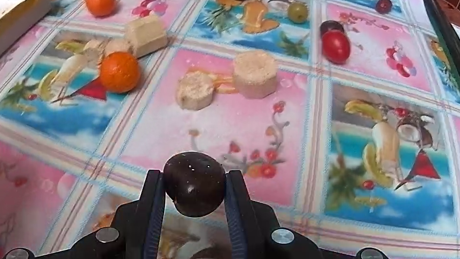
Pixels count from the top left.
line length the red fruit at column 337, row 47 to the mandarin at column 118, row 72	7.6 inches.
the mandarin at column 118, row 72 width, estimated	1.3 inches.
